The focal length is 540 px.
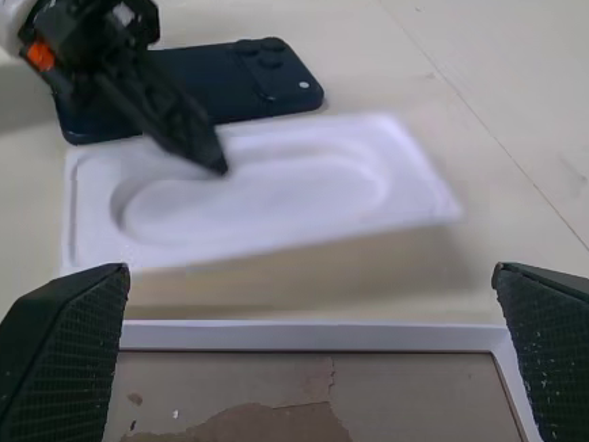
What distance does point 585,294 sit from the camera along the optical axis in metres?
0.078

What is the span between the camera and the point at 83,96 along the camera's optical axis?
0.265 metres

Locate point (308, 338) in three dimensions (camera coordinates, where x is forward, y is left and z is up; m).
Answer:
(0.228, -0.006, -0.050)

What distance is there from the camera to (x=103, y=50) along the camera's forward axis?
0.246 meters

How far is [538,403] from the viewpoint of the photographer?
87 millimetres

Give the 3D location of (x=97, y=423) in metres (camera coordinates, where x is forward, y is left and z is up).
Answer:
(0.080, 0.031, -0.031)

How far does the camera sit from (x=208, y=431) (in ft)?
0.666

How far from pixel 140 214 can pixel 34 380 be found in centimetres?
20.4

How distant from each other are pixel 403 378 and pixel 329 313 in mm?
44

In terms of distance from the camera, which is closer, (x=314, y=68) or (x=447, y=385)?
(x=447, y=385)

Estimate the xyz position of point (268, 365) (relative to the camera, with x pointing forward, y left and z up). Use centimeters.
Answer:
(22.6, 1.1, -6.2)

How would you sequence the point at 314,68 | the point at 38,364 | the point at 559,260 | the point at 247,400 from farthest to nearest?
1. the point at 314,68
2. the point at 559,260
3. the point at 247,400
4. the point at 38,364

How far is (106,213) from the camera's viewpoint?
252 mm

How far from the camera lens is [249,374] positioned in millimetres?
222

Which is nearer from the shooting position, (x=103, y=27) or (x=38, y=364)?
(x=38, y=364)

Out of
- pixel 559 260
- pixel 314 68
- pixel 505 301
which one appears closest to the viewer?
pixel 505 301

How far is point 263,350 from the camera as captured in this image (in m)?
0.228

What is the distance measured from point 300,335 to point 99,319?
0.151 metres

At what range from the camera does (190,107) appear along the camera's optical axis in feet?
0.845

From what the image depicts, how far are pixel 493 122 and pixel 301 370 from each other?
244mm

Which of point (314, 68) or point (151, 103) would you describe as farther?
point (314, 68)

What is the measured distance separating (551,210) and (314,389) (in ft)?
0.626

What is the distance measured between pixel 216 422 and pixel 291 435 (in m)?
0.030
